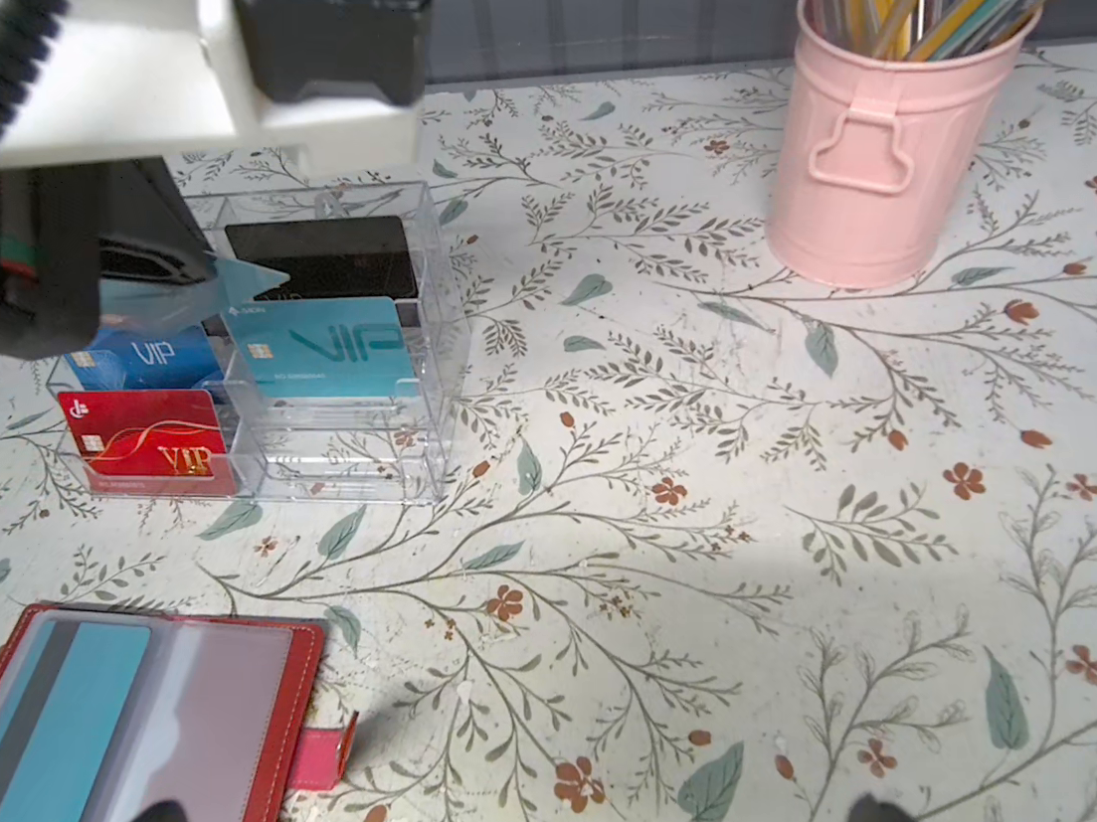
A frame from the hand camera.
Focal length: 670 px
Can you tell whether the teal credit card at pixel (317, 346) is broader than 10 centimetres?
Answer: no
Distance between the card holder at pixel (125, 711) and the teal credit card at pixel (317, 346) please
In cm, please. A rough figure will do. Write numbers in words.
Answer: seventeen centimetres
